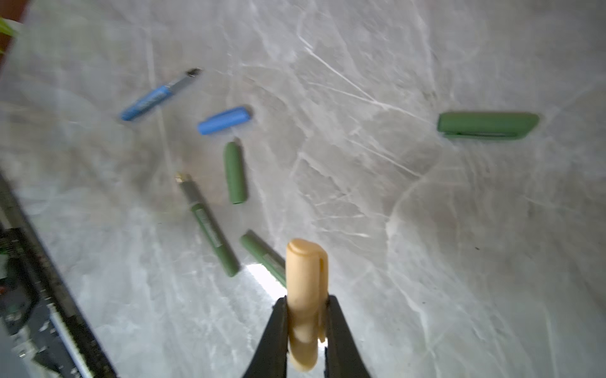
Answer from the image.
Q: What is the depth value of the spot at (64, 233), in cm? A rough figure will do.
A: It's roughly 30 centimeters from the lens.
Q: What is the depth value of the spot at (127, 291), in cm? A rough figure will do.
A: It's roughly 26 centimeters from the lens.
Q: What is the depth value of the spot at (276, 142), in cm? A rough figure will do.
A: It's roughly 21 centimeters from the lens.
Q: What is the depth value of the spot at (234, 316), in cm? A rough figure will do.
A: It's roughly 21 centimeters from the lens.
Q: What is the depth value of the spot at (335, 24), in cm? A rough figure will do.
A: It's roughly 20 centimeters from the lens.
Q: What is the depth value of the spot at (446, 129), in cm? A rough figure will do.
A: It's roughly 16 centimeters from the lens.
